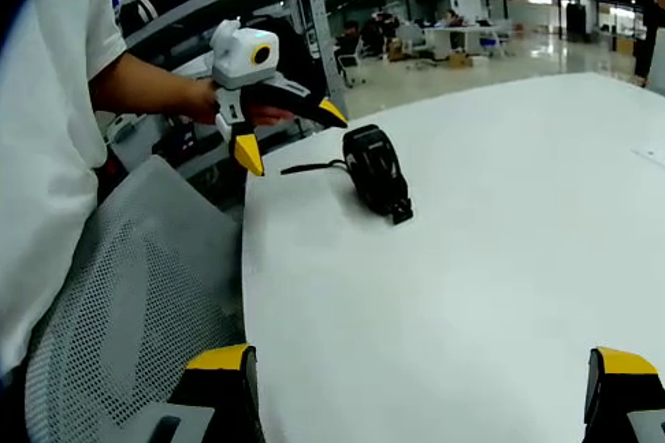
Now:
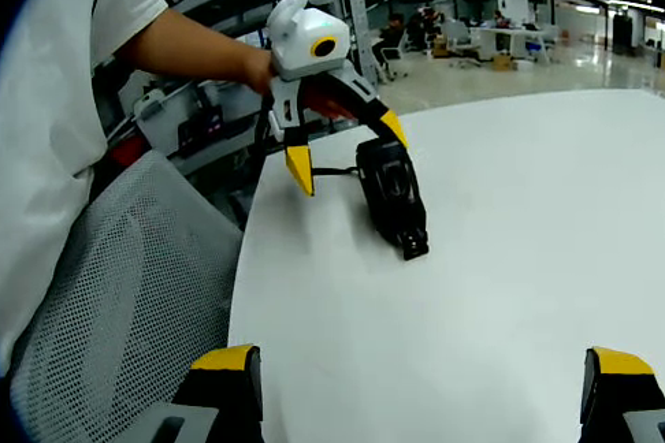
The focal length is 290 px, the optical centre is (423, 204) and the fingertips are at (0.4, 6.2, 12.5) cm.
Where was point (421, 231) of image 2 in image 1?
[405, 200]
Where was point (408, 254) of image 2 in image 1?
[396, 218]
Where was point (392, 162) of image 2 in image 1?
[375, 143]
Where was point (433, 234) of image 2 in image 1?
[415, 202]
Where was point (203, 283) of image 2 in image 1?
[210, 278]
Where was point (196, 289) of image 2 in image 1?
[205, 284]
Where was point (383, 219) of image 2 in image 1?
[371, 193]
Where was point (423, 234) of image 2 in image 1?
[407, 202]
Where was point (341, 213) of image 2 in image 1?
[331, 200]
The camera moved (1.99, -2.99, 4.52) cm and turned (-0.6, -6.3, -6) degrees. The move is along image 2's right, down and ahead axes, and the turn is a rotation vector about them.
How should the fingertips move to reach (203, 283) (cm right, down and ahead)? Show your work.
Same point in image 1: (210, 278)
Lens distortion: too large to triangulate
Depth ≈ 23.6 cm
Right of the camera ≈ -23.6 cm
Down from the camera ≈ 8.4 cm
From the fingertips = (right, down, depth) - fingertips = (-23.6, 8.4, 23.6) - (0.4, 6.2, 12.5) = (-24.0, 2.2, 11.1) cm
Between the fingers? no
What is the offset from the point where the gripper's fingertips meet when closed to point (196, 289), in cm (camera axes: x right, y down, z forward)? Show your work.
Same point in image 1: (205, 284)
Lens distortion: too large to triangulate
Depth ≈ 22.2 cm
Right of the camera ≈ -23.5 cm
Down from the camera ≈ 8.7 cm
From the fingertips = (right, down, depth) - fingertips = (-23.5, 8.7, 22.2) - (0.4, 6.2, 12.5) = (-23.9, 2.5, 9.7) cm
Between the fingers? no
